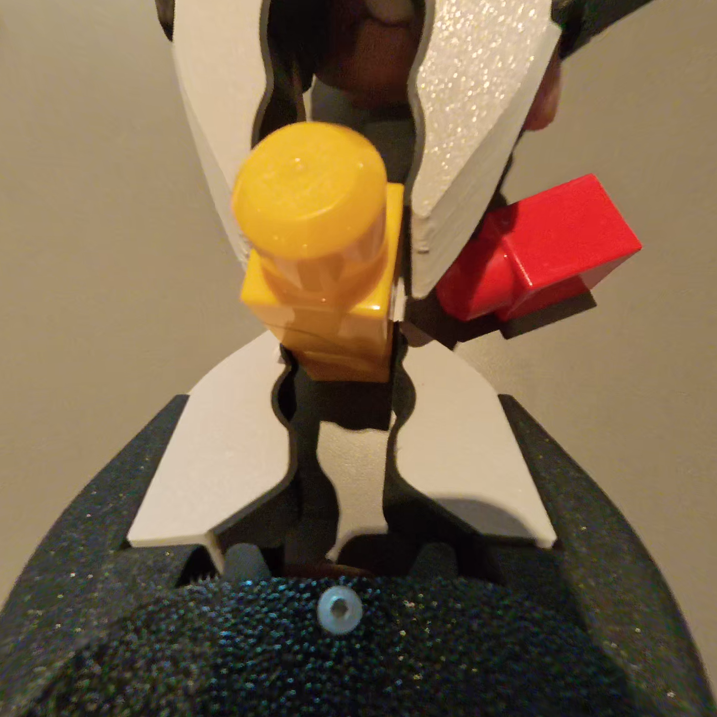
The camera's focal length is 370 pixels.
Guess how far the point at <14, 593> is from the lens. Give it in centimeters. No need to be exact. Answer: 5 centimeters.
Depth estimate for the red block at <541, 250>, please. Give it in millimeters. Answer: 122 millimeters.
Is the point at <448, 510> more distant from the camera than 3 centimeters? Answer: Yep.
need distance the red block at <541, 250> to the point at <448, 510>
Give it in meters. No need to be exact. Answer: 0.09 meters.
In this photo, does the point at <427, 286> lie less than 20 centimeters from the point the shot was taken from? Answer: Yep.
